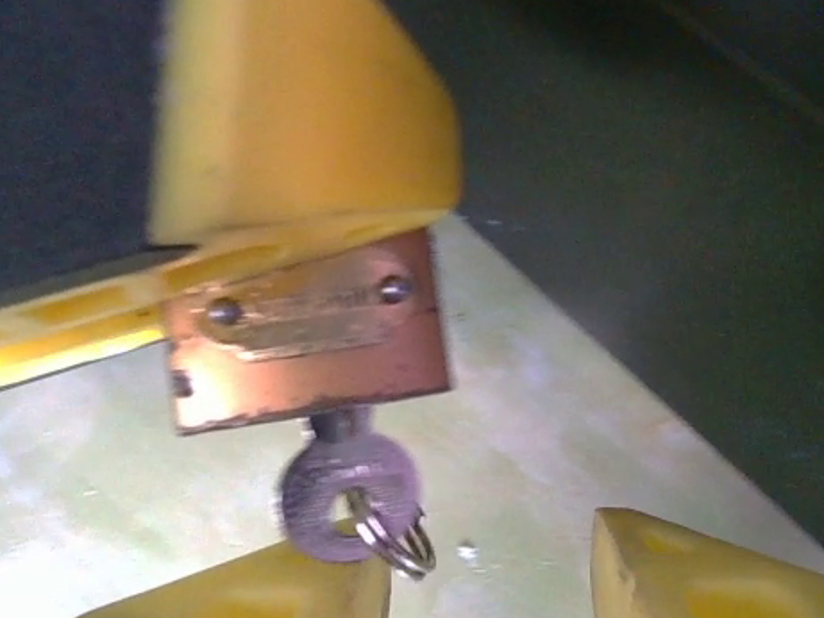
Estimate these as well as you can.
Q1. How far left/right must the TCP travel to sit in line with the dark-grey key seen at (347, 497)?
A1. 1.6 cm left

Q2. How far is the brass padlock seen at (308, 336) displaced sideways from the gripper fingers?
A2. 1.9 cm left

